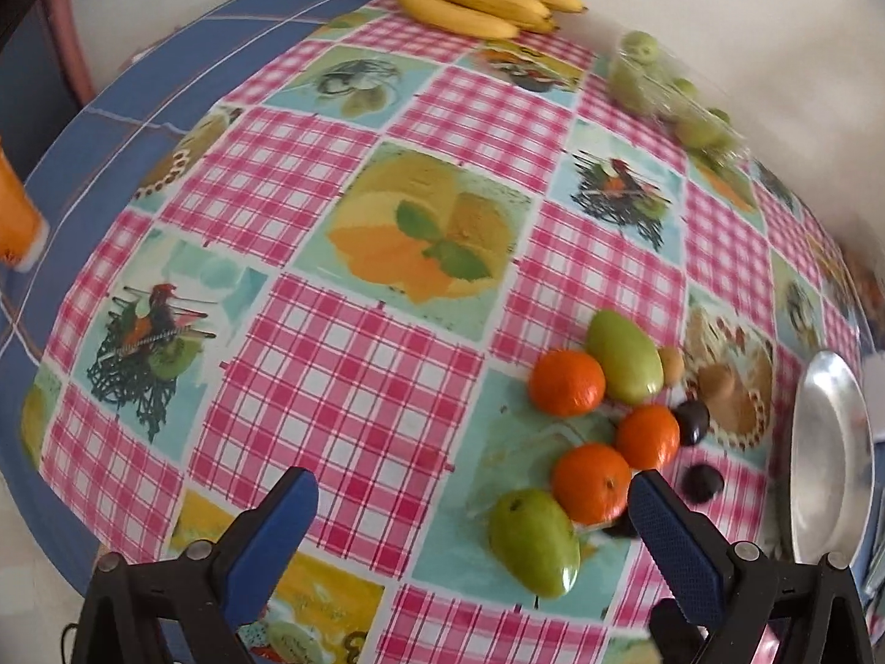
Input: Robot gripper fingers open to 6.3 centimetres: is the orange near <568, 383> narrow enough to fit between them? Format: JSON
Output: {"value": true}
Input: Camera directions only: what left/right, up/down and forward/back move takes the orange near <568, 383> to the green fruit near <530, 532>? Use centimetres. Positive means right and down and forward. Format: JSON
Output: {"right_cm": -2.0, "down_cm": 6.3, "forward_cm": -2.4}
